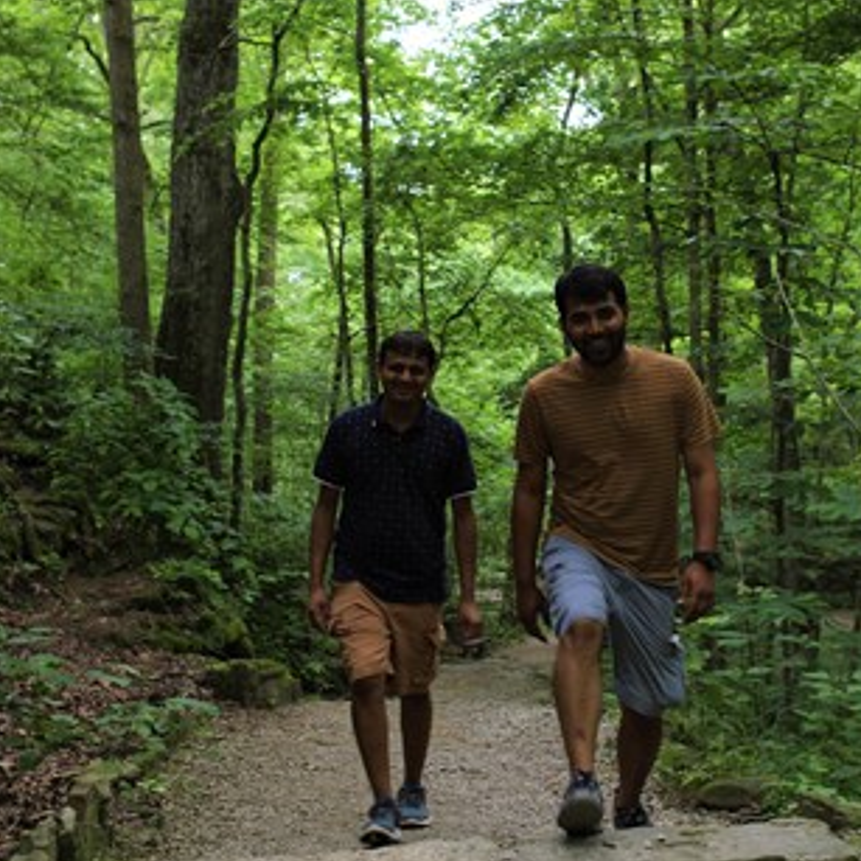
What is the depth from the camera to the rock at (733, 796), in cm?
512.9
